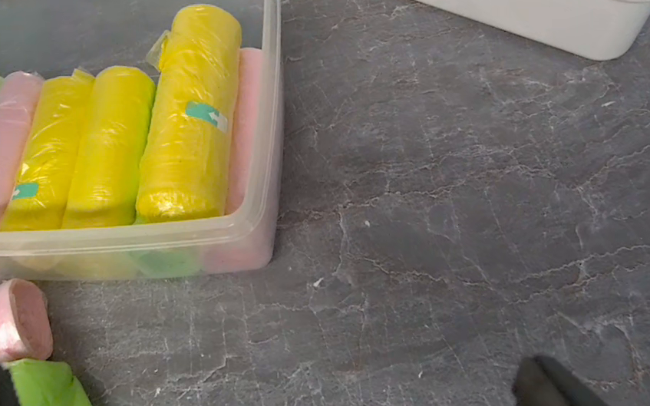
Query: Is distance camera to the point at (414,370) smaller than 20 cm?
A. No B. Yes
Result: A.
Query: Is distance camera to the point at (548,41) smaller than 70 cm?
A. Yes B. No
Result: A.
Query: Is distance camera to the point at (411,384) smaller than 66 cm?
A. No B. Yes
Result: B.
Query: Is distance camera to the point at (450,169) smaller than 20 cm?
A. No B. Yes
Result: A.
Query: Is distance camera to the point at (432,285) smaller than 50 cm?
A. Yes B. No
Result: A.
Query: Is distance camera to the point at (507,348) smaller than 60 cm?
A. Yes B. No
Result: A.
